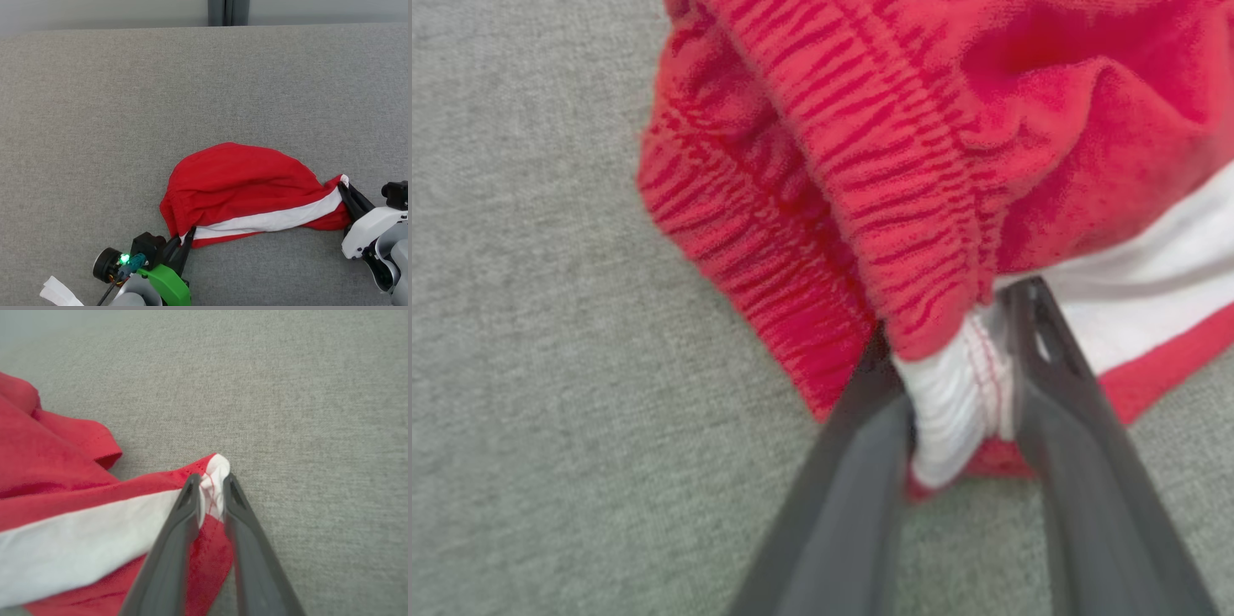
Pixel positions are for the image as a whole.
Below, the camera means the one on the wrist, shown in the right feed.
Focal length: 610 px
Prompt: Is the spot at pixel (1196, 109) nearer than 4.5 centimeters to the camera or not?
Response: No.

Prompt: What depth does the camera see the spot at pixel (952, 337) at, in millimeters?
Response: Around 79 millimeters.

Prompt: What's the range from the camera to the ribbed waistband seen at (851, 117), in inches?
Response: 3.0 inches or so.

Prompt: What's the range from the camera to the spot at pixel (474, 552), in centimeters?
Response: Roughly 9.9 centimeters from the viewpoint.

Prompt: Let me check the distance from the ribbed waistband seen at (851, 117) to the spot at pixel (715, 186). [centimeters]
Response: Somewhere around 2.9 centimeters.

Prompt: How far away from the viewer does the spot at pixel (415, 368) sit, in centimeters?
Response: It's 10.9 centimeters away.

